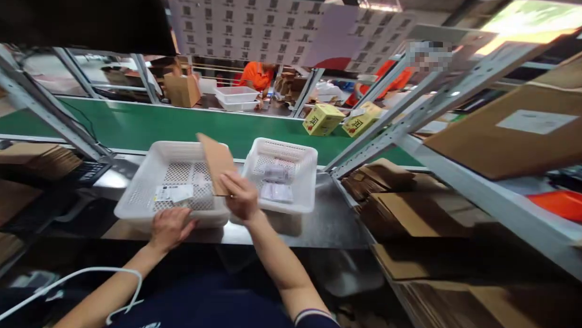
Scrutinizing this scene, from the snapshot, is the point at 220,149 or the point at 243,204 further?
the point at 220,149

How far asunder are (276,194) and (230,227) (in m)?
0.280

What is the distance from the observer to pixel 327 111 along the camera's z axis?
4.494 feet

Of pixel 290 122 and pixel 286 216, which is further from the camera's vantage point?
pixel 290 122

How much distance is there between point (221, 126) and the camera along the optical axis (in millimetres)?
1663

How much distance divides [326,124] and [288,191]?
0.923m

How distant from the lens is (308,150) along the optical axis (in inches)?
31.87

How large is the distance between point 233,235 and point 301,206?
1.111ft

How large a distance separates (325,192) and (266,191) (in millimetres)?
446

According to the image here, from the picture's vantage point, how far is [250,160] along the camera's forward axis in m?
0.698

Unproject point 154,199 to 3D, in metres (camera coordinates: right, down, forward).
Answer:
(-0.475, 0.172, 0.415)

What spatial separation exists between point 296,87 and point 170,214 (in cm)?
224.4

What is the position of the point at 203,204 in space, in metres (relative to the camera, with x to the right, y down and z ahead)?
(-0.311, 0.199, 0.485)

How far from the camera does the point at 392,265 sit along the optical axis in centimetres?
75.9

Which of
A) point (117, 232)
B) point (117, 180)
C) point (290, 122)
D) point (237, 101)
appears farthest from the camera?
point (290, 122)

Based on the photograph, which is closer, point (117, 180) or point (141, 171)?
point (141, 171)

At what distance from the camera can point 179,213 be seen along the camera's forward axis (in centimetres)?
31.2

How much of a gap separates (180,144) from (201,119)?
47.91 inches

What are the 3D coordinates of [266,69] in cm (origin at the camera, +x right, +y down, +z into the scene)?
(-27.5, -144.2, 170.4)

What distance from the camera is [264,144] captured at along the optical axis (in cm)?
76.0

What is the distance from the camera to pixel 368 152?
92.9cm

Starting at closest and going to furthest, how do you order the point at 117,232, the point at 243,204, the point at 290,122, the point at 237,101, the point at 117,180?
the point at 243,204, the point at 117,232, the point at 117,180, the point at 237,101, the point at 290,122

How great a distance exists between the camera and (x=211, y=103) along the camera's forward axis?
2491mm
